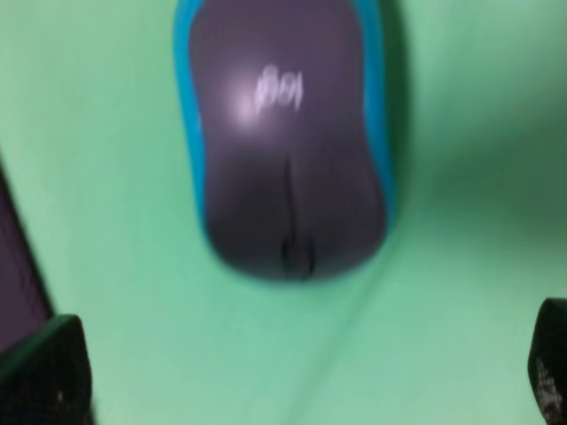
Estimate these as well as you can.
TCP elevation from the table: 6.0 centimeters
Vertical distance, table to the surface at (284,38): 2.8 centimeters
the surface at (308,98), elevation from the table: 2.9 centimeters
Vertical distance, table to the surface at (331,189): 2.8 centimeters
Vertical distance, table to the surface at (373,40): 2.1 centimeters
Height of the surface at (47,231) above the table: 0.0 centimeters
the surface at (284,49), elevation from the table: 2.8 centimeters
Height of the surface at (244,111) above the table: 2.9 centimeters
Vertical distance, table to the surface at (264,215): 2.7 centimeters
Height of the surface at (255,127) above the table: 2.9 centimeters
